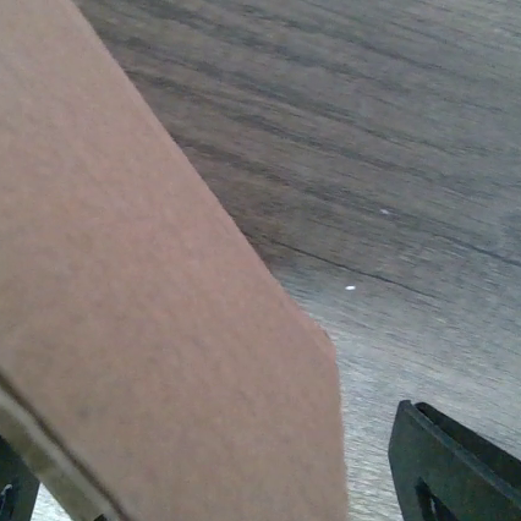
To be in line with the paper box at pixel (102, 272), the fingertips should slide 0.8 in left.
